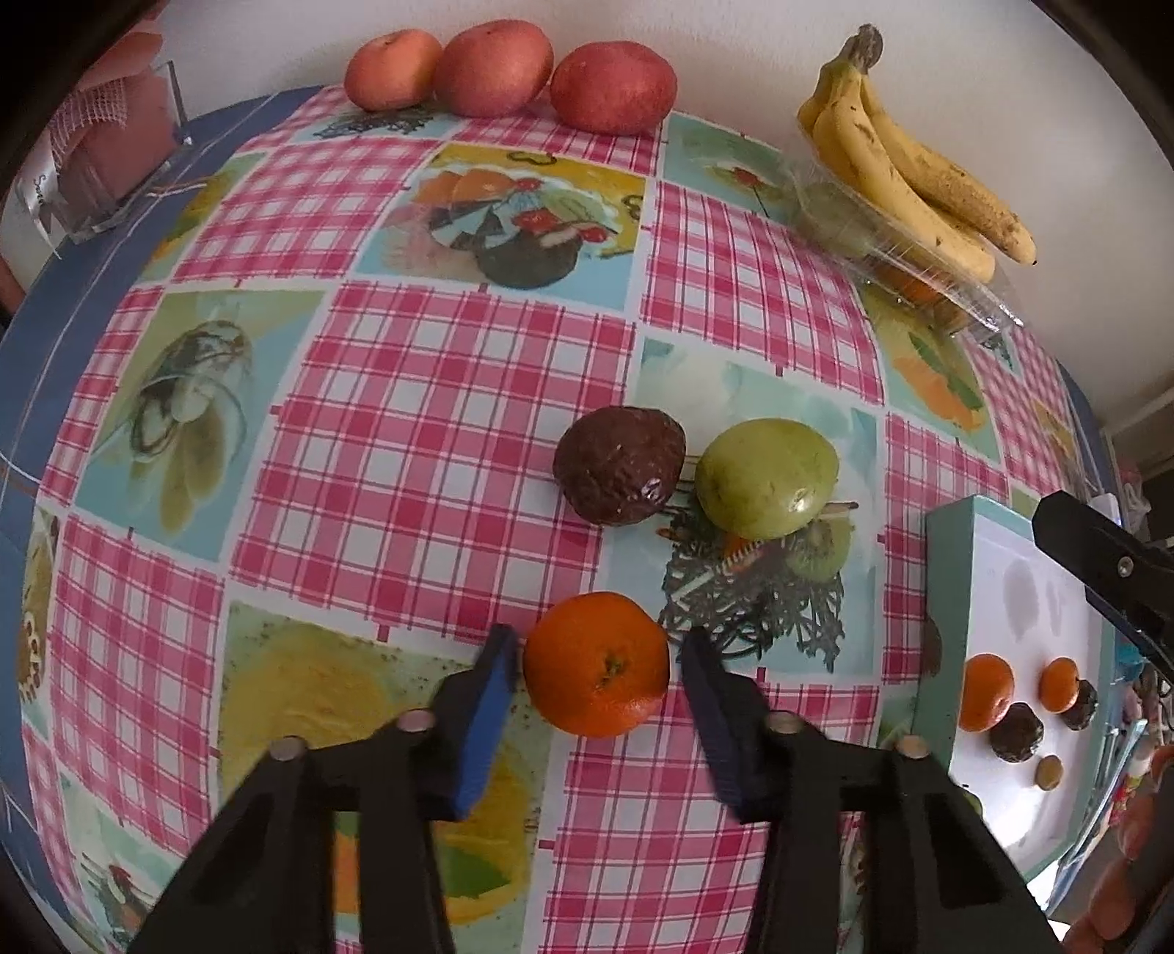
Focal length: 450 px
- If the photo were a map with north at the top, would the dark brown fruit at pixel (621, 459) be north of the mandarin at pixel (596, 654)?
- yes
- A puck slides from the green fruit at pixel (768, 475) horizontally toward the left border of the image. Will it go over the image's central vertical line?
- yes
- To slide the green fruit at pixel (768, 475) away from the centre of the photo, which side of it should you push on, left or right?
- left
